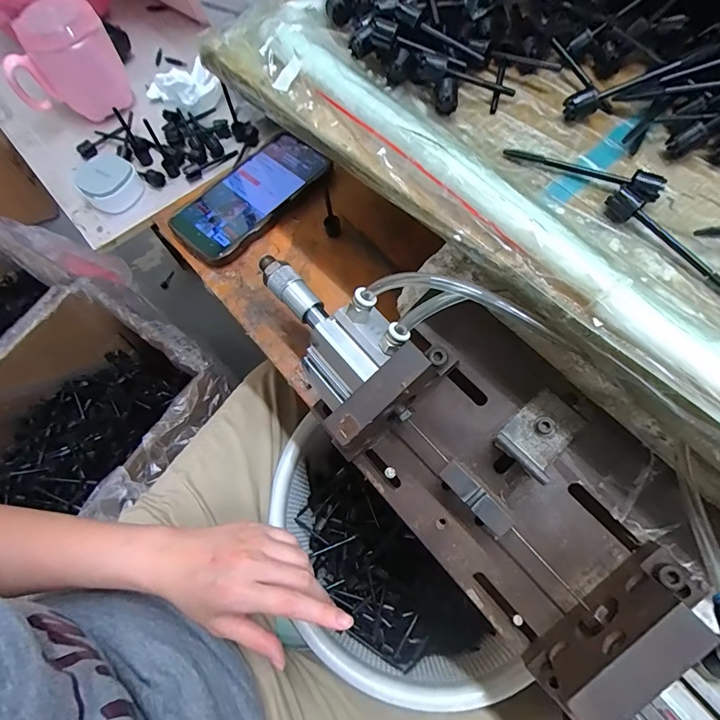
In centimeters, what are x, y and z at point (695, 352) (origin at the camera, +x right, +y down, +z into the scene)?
(14.9, -0.3, 18.5)

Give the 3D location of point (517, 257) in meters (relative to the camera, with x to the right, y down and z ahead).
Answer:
(0.083, -0.054, 0.220)

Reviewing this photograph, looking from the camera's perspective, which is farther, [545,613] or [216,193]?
[216,193]

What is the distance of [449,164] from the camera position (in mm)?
233

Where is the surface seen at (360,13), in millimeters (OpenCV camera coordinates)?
(1, -237, 285)

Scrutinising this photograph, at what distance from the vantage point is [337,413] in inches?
9.59

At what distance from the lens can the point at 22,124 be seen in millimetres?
503

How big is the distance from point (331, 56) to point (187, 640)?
45.5 cm

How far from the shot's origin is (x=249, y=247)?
0.404 meters

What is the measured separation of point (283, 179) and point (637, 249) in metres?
0.322

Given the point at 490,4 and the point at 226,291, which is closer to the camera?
the point at 490,4

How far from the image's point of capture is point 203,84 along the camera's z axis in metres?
0.474

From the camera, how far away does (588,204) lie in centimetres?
23.9

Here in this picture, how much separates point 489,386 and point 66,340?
0.757 metres

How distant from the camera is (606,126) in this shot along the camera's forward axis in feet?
0.849

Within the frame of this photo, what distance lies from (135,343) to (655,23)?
93.7cm

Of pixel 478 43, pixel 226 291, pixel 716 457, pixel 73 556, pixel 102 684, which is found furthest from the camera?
pixel 226 291

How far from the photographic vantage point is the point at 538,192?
242mm

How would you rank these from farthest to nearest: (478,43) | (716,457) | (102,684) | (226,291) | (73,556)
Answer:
(226,291) → (73,556) → (478,43) → (102,684) → (716,457)

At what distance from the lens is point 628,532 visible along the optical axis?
0.828ft

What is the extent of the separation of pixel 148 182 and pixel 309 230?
0.611 ft

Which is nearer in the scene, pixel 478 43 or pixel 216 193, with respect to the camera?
pixel 478 43

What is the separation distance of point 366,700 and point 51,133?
704 millimetres
